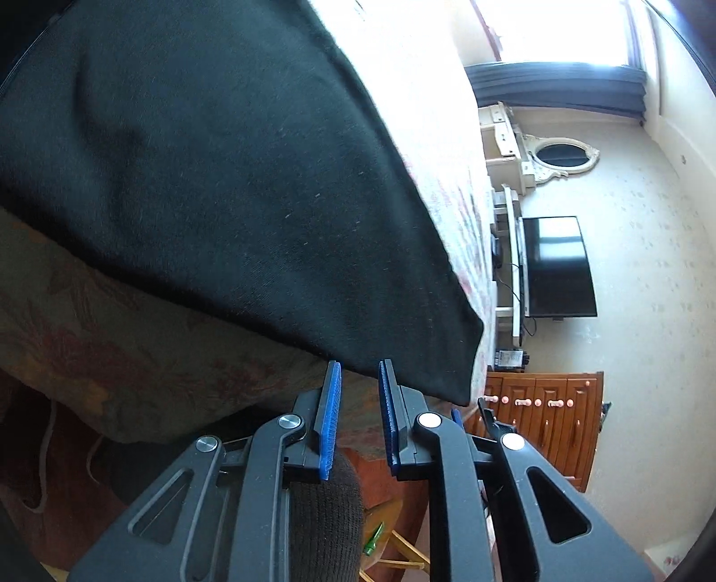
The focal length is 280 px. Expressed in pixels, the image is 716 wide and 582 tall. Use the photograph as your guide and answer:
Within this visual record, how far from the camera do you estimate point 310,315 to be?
0.106 m

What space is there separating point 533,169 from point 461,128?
2.512 meters

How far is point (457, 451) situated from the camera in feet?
0.204

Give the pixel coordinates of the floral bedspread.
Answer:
(112,340)

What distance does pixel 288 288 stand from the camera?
97 millimetres

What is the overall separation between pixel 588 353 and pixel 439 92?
207.4cm

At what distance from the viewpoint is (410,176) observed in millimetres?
200

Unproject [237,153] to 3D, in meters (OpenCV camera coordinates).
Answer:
(-0.039, -0.048, 0.075)

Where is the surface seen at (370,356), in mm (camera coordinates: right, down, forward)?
(7, 30, 142)

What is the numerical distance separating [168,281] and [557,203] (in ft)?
9.411

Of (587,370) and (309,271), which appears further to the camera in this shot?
(587,370)

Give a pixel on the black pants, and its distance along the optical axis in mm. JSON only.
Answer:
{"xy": [233, 179], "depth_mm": 74}

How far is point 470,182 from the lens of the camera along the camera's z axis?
18.47 inches

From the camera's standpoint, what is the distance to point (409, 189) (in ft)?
0.636

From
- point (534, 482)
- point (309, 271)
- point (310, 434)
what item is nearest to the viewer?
point (534, 482)

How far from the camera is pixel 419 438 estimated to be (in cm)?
7.4

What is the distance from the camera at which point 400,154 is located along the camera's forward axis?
186 millimetres

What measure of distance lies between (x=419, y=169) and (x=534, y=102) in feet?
11.639

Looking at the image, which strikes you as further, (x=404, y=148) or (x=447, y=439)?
(x=404, y=148)

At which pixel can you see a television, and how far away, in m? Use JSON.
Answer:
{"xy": [557, 267], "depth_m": 1.573}
